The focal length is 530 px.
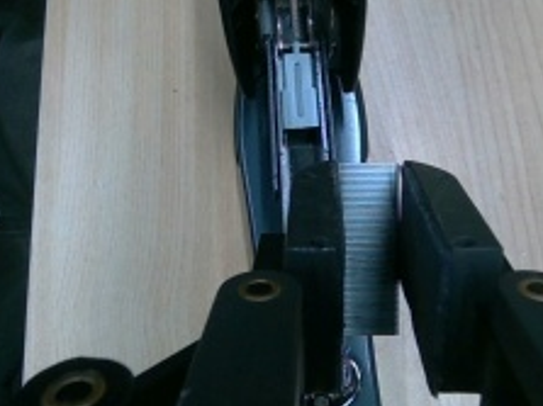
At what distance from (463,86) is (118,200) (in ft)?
0.51

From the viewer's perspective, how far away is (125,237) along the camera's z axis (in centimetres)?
22.0

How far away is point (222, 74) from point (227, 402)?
0.20m

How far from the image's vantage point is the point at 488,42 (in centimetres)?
22.8

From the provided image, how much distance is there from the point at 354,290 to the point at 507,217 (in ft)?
0.43

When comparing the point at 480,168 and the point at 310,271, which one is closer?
the point at 310,271

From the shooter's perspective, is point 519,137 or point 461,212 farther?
point 519,137

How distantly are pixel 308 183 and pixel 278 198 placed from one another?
0.09m

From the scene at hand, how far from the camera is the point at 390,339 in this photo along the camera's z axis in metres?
0.20

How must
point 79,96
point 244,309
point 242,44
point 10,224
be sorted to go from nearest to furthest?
point 244,309, point 242,44, point 79,96, point 10,224

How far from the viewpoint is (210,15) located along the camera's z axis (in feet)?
0.79

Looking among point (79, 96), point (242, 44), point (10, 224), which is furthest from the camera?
point (10, 224)

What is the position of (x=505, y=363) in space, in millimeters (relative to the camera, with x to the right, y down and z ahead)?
(30, 21, 67)

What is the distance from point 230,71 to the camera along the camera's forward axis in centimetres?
23.4

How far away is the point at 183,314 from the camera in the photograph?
0.21m

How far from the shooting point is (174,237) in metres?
0.22

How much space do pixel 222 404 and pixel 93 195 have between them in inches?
7.32

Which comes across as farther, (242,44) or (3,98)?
(3,98)

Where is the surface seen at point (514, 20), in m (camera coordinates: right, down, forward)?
(0.112, -0.084, 0.229)

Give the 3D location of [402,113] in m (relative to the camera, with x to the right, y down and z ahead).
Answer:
(0.057, -0.039, 0.223)

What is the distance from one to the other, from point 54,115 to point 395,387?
7.06 inches

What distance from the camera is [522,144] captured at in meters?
0.21

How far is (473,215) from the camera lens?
8.1 centimetres
